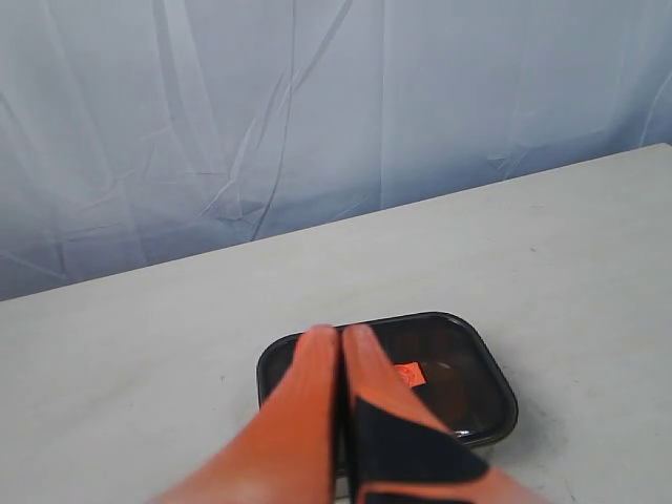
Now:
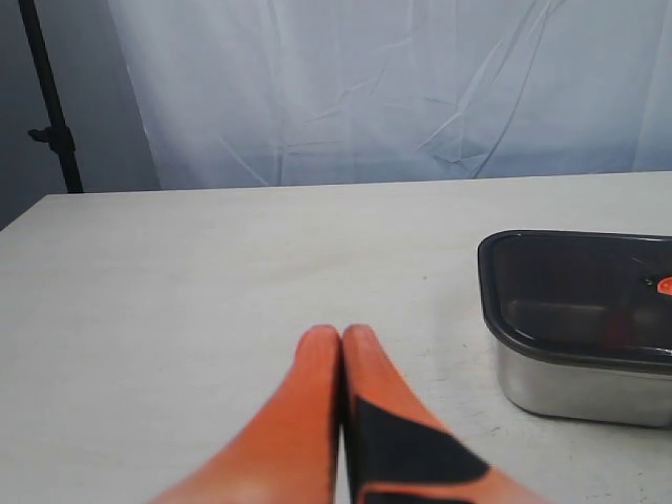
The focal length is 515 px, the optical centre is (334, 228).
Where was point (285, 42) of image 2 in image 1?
[35, 143]
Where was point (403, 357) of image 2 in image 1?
hidden
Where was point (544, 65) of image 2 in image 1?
[296, 133]
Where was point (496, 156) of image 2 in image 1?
[272, 209]
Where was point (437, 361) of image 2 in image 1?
hidden
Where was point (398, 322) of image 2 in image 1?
[204, 439]
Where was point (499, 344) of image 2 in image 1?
hidden
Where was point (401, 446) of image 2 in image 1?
on the gripper
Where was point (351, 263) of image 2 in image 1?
[153, 376]
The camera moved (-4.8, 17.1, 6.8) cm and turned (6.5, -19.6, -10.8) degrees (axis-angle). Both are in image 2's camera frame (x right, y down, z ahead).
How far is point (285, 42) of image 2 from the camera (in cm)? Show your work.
In image 1: (35, 143)
Lens distortion: small
With the camera's turn undone = (35, 143) rotated by (-6.5, 19.6, 10.8) degrees = (253, 177)
Shift in y = 177 - 42 = 135 px
Pixels from centre = 177 - 228 = -51 px
Depth = (focal length * move down - pixels from centre * move ahead) / shift = (515 * 17.1 - (-51) * 6.8) / 135 = (8806.5 - (-346.8)) / 135 = 9153.3 / 135 = 67.8 cm
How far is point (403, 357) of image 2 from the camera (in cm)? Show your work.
In image 1: hidden, so can't triangulate
Depth ~ 39.4 cm
